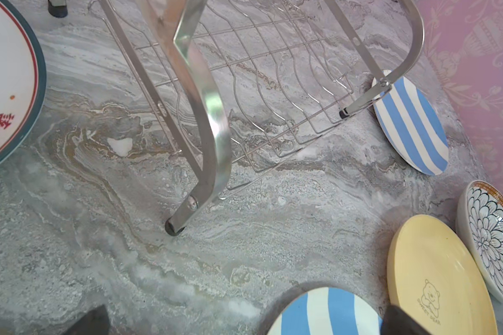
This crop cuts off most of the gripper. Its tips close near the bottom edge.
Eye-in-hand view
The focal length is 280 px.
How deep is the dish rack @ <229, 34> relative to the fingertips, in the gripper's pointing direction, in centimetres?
35.4 cm
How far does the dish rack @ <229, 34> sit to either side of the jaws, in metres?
left 0.020 m
